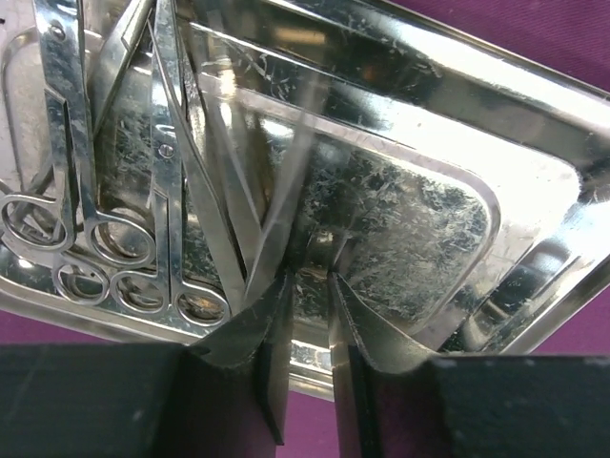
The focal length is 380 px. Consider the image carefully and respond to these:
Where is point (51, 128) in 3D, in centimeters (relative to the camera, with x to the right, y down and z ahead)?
(-8.2, -3.3, 11.6)

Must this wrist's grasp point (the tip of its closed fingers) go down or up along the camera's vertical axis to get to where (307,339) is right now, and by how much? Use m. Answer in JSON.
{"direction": "down", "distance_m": 0.031}

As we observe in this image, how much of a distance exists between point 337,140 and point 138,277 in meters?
0.103

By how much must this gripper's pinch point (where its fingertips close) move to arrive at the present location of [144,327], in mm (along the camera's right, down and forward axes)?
(-78, 26, 26)

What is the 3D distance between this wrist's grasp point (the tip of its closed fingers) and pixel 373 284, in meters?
0.026

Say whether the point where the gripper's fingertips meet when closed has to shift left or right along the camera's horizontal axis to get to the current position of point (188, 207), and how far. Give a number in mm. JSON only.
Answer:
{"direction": "left", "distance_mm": 43}

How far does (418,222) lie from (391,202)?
1.3cm

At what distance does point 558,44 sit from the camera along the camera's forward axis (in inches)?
3.80

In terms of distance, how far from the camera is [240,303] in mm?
159

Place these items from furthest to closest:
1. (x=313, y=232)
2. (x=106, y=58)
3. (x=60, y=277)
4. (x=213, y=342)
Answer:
1. (x=60, y=277)
2. (x=313, y=232)
3. (x=106, y=58)
4. (x=213, y=342)

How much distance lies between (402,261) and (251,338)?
3.06 inches

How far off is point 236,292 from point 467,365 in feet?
0.430

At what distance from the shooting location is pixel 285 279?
132mm

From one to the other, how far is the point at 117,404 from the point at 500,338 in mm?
164

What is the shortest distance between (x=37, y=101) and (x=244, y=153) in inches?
2.65

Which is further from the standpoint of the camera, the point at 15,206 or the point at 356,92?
the point at 15,206

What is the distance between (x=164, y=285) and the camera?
16.0 cm

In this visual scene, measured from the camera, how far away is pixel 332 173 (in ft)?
0.398

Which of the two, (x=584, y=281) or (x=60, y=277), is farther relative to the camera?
(x=60, y=277)

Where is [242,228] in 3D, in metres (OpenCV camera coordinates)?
(-0.025, -0.002, 0.135)

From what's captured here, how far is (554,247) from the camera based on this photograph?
13.2 centimetres

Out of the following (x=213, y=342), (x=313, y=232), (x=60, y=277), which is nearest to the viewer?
(x=213, y=342)

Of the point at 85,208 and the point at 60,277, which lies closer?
the point at 85,208

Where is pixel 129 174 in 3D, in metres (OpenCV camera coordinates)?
(-0.063, -0.021, 0.129)

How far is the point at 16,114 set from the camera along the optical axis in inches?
4.72

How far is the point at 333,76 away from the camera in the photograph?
0.104 meters

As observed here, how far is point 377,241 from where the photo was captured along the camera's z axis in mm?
137
